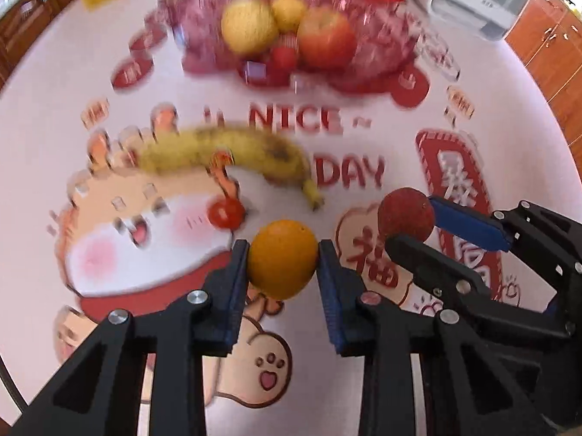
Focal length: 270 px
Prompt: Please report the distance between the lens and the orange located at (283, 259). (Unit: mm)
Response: 105 millimetres

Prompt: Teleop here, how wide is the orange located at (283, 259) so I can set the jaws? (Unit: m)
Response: 0.031 metres

